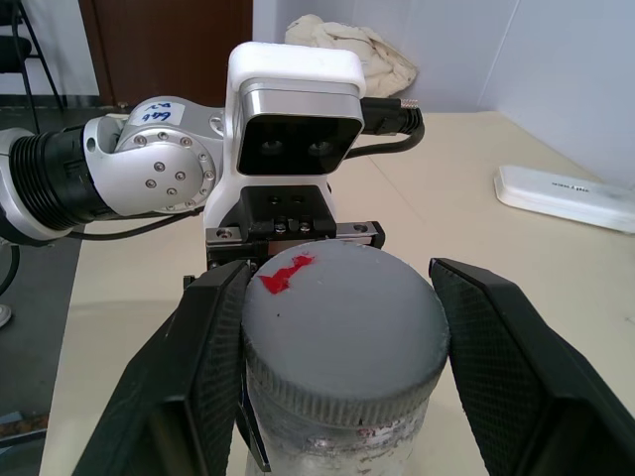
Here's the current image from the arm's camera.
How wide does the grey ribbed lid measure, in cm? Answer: about 4.5 centimeters
